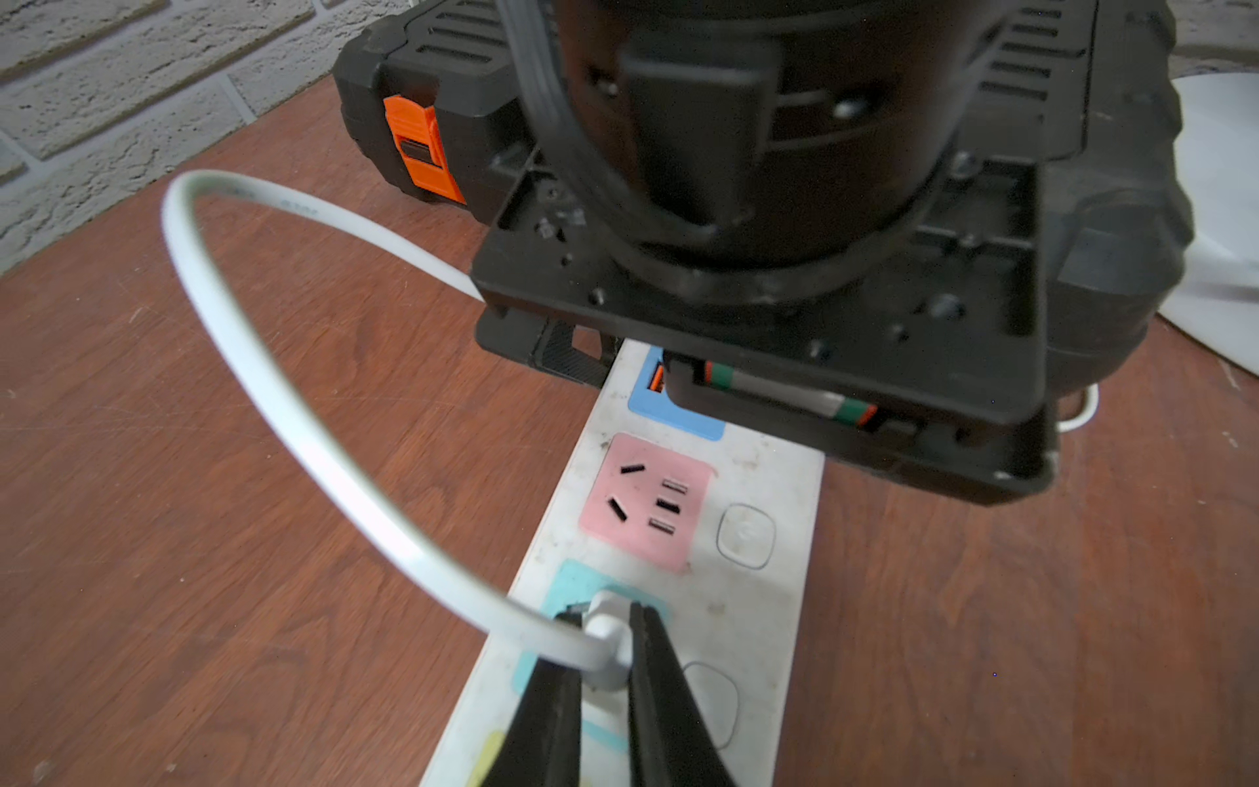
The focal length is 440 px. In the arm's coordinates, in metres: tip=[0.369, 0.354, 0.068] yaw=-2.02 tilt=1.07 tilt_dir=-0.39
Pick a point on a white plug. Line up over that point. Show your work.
White plug: pixel (605, 624)
Where the gripper would land: (615, 641)
Error right in the picture: about -0.001 m
Error up in the picture: about 0.002 m
Picture right, in the arm's axes = (cos(yaw), sin(yaw)) = (cos(-2.02), sin(-2.02)) = (-0.434, -0.901)
Picture up, in the arm's axes = (-sin(yaw), cos(yaw)) = (0.901, -0.434)
Move = error right * picture right + error up * picture up = -0.001 * (-0.434, -0.901) + 0.002 * (0.901, -0.434) = (0.002, 0.000) m
Target = tip + move = (0.369, 0.354) + (0.002, 0.000) = (0.371, 0.354) m
Length of the move = sqrt(0.002^2 + 0.000^2) = 0.002 m
Lined up before moving (within 0.02 m)? 0.002 < 0.02, so yes
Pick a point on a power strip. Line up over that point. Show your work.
Power strip: pixel (728, 605)
Where the gripper would land: (615, 641)
Error right in the picture: about 0.028 m
Error up in the picture: about 0.011 m
Picture right, in the arm's axes = (cos(yaw), sin(yaw)) = (cos(-2.02), sin(-2.02)) = (-0.434, -0.901)
Picture up, in the arm's axes = (-sin(yaw), cos(yaw)) = (0.901, -0.434)
Move = error right * picture right + error up * picture up = 0.028 * (-0.434, -0.901) + 0.011 * (0.901, -0.434) = (-0.002, -0.030) m
Target = tip + move = (0.369, 0.354) + (-0.002, -0.030) = (0.367, 0.324) m
Length of the move = sqrt((-0.002)^2 + (-0.030)^2) = 0.030 m
Lined up before moving (within 0.02 m)? 0.030 >= 0.02, so no
